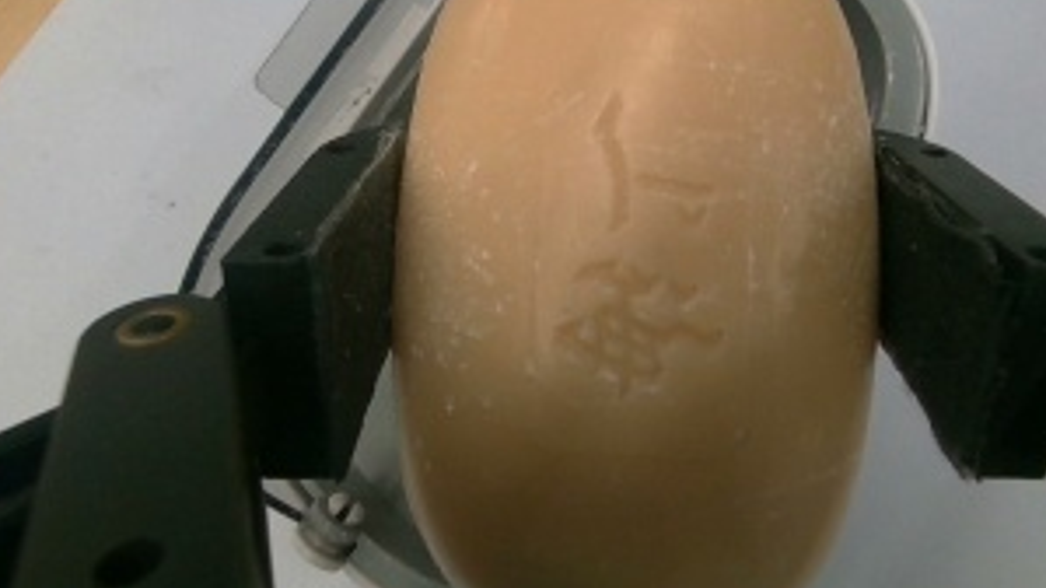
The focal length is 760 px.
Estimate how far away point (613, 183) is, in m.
0.080
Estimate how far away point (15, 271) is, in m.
0.176
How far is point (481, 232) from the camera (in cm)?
8.3
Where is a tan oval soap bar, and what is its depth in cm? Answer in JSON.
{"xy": [638, 250], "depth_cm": 7.8}
